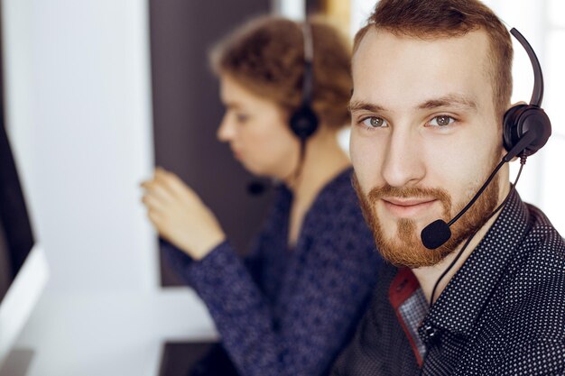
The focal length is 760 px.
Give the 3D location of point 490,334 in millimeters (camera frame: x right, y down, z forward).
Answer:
(208, 147, 758)

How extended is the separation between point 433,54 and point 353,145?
0.16 meters

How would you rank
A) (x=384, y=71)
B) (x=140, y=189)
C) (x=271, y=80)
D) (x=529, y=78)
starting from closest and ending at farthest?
(x=384, y=71), (x=529, y=78), (x=271, y=80), (x=140, y=189)

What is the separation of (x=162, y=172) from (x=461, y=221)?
0.73 m

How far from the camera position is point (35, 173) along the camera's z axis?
2066 mm

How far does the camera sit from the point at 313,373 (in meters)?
1.24

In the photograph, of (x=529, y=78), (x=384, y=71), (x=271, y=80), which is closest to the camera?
(x=384, y=71)

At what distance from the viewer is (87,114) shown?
206cm

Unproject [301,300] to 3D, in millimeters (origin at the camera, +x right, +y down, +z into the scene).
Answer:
(33, 190, 1276)

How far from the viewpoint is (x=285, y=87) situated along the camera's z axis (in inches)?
58.2

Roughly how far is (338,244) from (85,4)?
1.12 metres

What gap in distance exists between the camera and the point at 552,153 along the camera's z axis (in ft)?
3.91

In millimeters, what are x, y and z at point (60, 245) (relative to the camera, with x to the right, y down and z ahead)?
(-611, 159, 2094)

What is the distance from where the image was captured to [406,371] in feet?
2.97

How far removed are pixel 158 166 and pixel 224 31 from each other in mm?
452

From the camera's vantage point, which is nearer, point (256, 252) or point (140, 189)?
point (256, 252)

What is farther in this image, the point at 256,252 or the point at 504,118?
the point at 256,252

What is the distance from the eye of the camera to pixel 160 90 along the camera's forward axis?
7.30ft

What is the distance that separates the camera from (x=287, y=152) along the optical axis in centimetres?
152

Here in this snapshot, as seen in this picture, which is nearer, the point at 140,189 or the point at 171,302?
the point at 171,302

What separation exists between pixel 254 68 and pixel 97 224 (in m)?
0.84

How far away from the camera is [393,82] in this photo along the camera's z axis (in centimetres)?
80

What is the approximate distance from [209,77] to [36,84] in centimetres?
49
